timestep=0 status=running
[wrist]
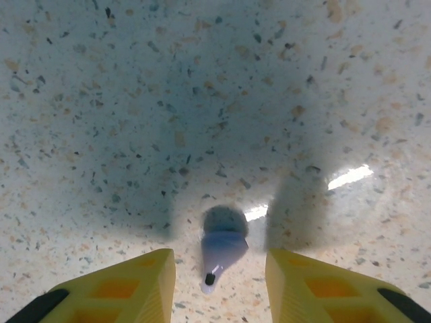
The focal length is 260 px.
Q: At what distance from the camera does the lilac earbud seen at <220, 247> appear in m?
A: 0.088
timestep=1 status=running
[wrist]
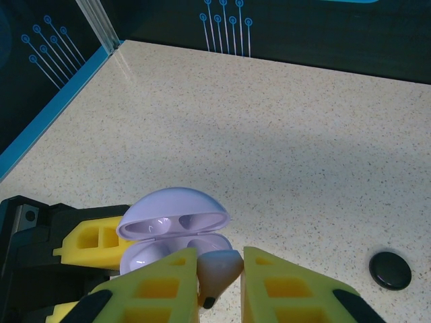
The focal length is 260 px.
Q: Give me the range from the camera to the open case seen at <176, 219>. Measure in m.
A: 0.110
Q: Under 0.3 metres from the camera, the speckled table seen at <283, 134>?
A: no
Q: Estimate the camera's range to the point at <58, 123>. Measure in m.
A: 0.616
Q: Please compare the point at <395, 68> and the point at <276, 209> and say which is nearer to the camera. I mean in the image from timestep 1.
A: point at <276, 209>
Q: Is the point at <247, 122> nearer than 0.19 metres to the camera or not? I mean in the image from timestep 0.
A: yes
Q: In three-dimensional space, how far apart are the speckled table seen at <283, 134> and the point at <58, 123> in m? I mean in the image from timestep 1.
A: 0.514
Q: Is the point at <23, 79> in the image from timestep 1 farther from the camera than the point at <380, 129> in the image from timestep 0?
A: yes
